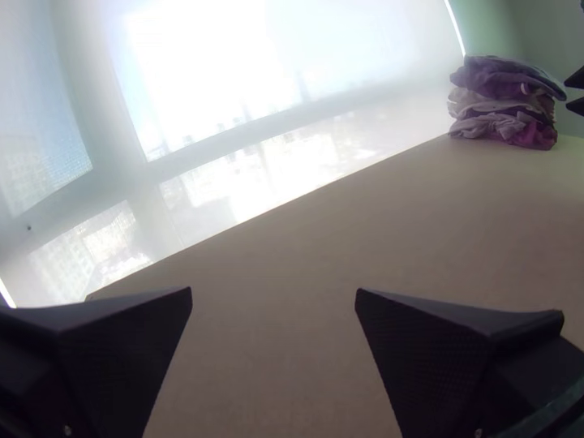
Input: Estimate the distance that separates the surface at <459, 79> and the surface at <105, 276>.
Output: About 108.1 cm
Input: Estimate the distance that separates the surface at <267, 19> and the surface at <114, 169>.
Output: About 54.3 cm
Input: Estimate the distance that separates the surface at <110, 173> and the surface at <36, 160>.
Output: About 22.3 cm
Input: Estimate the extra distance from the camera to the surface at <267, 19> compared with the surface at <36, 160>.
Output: About 13.2 cm
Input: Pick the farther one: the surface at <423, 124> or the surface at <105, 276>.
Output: The surface at <423, 124>
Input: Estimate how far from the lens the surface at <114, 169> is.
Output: About 56.0 cm
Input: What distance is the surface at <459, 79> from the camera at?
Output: About 59.6 cm
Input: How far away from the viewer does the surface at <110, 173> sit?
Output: About 55.8 cm
